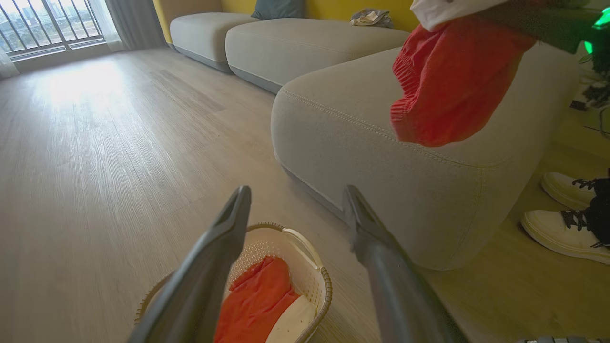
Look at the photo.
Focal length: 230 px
Out of the surface at (278, 23) and the surface at (153, 79), which is closer in?
The surface at (278, 23).
In this picture, how far from the camera is the surface at (86, 66)? (in m)
2.34 metres.
Relative to the surface at (186, 215), how far back does the surface at (163, 93) sit? (in m)
0.86 metres.
Quick check: how far is the surface at (513, 284) from the surface at (99, 100)? (in m)
2.26 metres.
Measure the straight-line distance from the surface at (86, 66) to the surface at (186, 215). (in m)
2.77 metres.
Depth of the surface at (513, 284) from the viewer? (in m)
0.54 metres.
